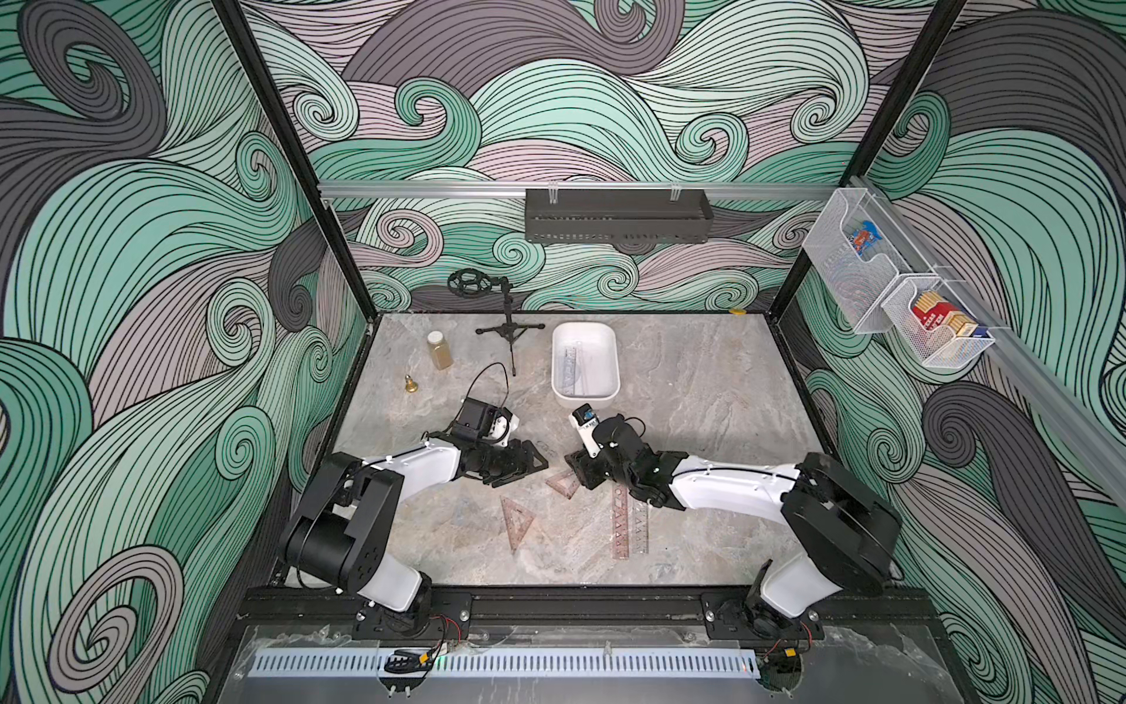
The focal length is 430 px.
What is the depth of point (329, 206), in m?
1.01
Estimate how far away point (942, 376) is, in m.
0.75
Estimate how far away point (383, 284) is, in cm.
120.3
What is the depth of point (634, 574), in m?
0.80
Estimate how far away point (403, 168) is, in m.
0.96
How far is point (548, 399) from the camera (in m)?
1.05
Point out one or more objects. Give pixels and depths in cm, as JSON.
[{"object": "clear semicircle protractor", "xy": [570, 368], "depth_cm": 110.7}, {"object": "pink set square", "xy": [518, 521], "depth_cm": 85.6}, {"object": "blue red packet", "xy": [864, 238], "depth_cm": 85.5}, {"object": "black front frame beam", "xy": [244, 605], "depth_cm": 76.3}, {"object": "black tripod headphone stand", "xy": [472, 283], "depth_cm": 97.3}, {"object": "spice jar with white lid", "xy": [442, 359], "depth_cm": 108.7}]
